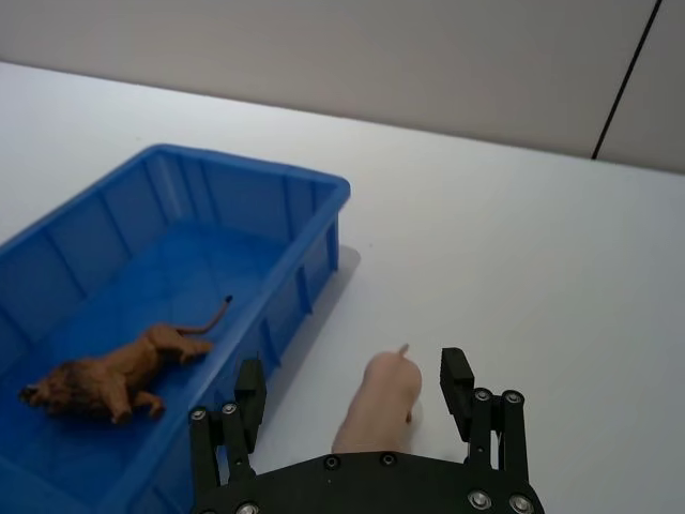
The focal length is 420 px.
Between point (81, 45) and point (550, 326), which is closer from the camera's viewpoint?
point (550, 326)

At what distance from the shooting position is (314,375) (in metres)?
0.264

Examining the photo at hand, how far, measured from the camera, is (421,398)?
0.250m

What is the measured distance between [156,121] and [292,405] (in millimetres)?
436

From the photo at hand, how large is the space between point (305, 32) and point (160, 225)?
0.963 ft

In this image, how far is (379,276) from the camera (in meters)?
0.326

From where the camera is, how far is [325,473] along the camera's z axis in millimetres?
110

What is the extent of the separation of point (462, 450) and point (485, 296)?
0.386 ft

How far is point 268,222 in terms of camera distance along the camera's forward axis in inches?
13.49

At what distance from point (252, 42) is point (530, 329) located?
0.463 meters

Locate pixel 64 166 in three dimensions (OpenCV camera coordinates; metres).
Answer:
(-0.309, -0.102, 0.468)

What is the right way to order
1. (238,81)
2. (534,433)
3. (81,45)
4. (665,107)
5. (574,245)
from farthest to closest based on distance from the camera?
1. (81,45)
2. (238,81)
3. (665,107)
4. (574,245)
5. (534,433)

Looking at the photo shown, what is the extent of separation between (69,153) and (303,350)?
0.403 m

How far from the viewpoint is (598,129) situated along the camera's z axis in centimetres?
42.4

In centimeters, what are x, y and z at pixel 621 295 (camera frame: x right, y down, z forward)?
(20.3, 2.7, 30.3)

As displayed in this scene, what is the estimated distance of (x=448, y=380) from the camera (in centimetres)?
16.2

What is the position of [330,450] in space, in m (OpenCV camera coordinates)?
(-0.006, 0.106, 0.230)

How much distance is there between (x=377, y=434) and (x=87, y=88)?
2.175ft

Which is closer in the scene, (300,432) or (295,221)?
(300,432)

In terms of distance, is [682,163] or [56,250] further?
[682,163]

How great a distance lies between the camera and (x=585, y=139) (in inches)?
17.13

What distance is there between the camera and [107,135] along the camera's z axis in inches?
20.24

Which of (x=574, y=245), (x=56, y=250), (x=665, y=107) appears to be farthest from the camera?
(x=665, y=107)
